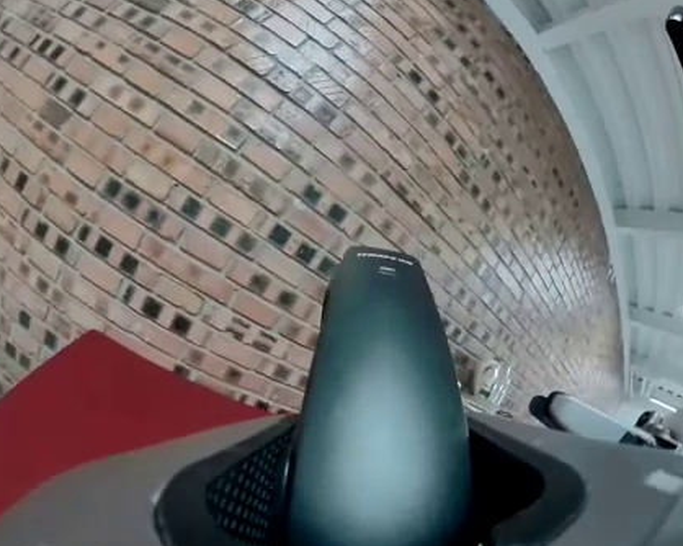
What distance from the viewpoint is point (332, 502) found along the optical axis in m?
0.055

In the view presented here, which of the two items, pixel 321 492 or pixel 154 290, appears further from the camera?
pixel 154 290

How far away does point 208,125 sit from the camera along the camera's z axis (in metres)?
0.499

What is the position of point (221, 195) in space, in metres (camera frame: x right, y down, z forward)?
(-0.275, -0.179, 0.540)

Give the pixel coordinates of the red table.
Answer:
(61, 419)

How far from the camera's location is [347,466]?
0.063 meters

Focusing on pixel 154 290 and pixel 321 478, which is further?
pixel 154 290

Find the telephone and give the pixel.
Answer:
(378, 425)

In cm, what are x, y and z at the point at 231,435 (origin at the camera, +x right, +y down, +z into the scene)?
(-3.9, 5.3, 7.0)

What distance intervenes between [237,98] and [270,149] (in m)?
0.147

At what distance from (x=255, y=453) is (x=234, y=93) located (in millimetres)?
690

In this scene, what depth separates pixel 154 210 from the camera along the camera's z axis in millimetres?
484

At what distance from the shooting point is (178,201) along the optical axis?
50.3cm

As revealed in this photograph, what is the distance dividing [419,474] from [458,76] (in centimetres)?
114.2

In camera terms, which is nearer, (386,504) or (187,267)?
(386,504)

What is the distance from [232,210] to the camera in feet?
1.823

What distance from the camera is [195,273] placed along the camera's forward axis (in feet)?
1.772

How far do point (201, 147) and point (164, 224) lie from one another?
0.188 metres

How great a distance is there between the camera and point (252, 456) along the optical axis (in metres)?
0.062
